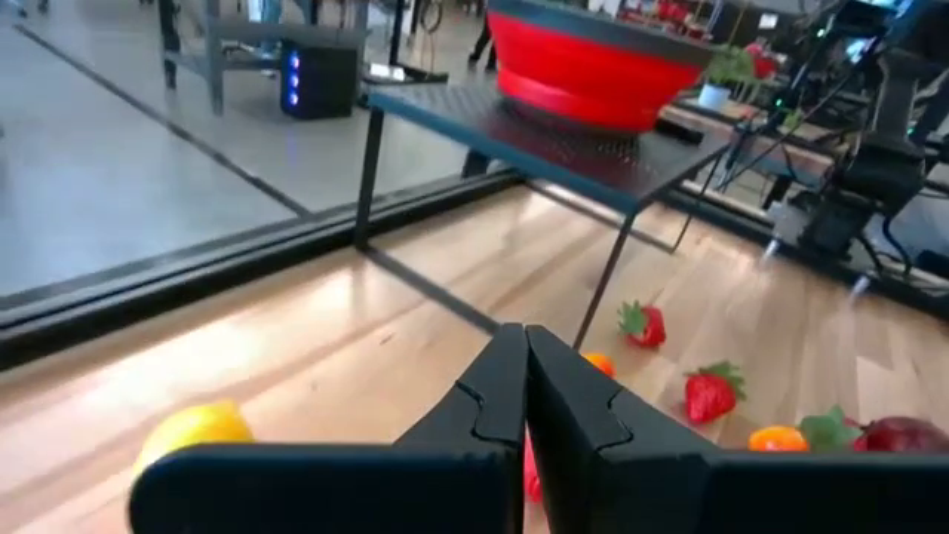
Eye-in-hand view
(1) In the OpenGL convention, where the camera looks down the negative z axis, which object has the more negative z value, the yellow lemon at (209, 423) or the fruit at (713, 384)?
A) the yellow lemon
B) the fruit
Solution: B)
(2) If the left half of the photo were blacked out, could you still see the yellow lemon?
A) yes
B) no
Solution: B)
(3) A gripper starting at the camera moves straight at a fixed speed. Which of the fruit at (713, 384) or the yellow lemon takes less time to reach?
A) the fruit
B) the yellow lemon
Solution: B)
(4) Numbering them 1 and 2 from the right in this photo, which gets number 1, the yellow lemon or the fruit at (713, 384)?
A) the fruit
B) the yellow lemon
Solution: A)
